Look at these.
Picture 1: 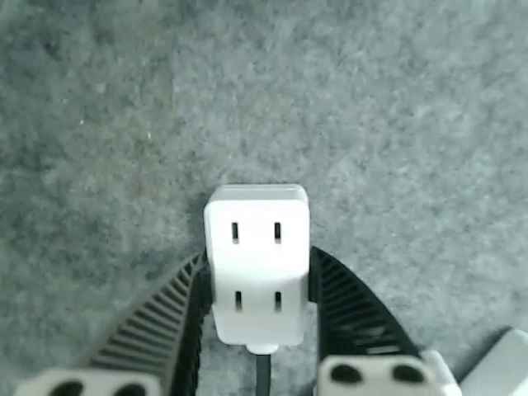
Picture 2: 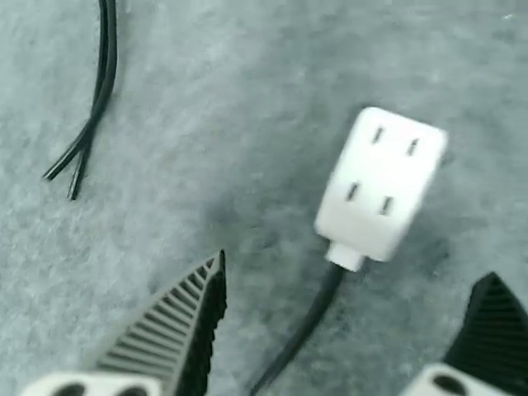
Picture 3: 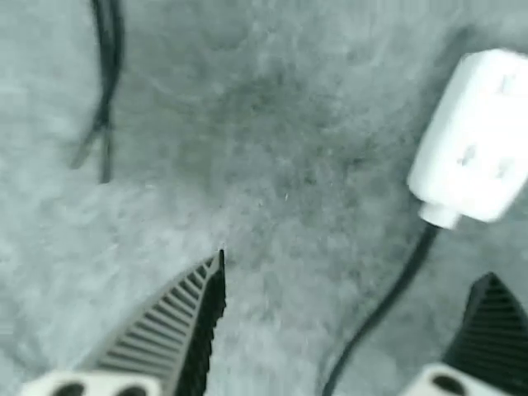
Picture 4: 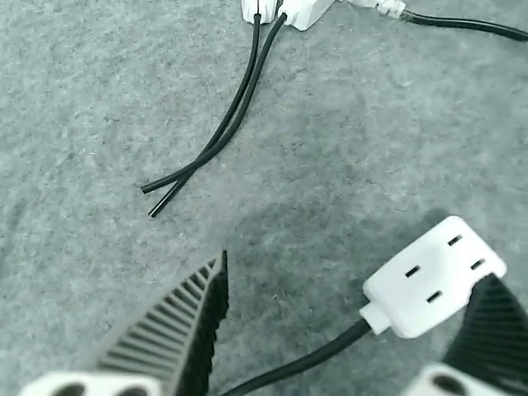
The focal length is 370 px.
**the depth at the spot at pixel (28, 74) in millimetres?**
239 millimeters or so.

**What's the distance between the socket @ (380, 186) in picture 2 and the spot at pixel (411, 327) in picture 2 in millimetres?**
Roughly 55 millimeters.

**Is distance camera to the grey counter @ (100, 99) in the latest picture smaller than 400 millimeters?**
yes

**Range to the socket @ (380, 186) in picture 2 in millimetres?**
It's 129 millimeters away.

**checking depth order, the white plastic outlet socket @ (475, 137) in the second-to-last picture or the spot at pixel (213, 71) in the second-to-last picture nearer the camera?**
Pretty sure it's the white plastic outlet socket @ (475, 137) in the second-to-last picture.

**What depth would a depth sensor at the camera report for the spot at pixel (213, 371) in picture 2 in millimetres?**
Estimated at 154 millimeters.

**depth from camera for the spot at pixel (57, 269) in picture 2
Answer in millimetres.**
The depth is 180 millimeters.

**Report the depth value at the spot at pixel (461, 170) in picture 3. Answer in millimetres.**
The spot at pixel (461, 170) in picture 3 sits about 121 millimeters away.

